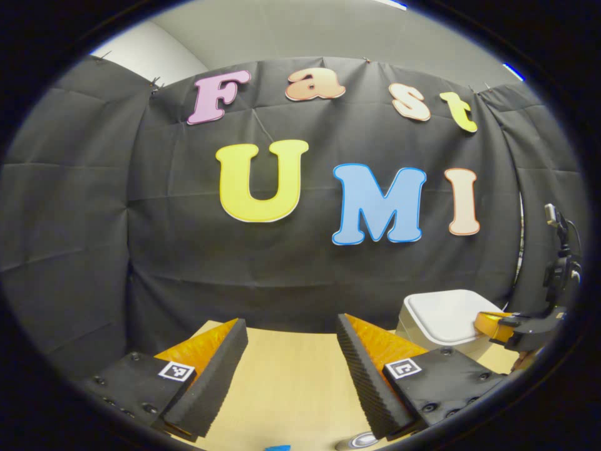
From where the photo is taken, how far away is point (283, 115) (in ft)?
1.90

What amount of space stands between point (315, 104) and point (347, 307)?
32.43 inches

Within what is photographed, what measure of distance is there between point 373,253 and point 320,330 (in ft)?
1.30

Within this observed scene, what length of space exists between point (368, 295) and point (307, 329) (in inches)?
10.89

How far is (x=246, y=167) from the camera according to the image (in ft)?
2.10

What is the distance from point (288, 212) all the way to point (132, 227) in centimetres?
70.6

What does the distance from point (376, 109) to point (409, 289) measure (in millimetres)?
723

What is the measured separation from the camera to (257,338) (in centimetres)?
59.6

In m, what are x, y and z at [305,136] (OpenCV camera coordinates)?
(0.020, -0.331, 0.595)

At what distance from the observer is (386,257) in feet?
2.08

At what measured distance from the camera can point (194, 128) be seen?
61.4 cm

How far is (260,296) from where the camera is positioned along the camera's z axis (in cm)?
68.1

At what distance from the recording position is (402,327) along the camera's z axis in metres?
0.33

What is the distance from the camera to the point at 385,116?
0.55 meters

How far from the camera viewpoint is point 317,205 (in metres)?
0.66

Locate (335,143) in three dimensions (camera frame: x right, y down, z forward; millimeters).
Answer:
(118, -304, 601)

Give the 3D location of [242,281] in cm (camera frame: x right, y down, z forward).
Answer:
(-20.8, 23.1, 67.7)

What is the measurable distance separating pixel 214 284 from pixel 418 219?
2.550 feet
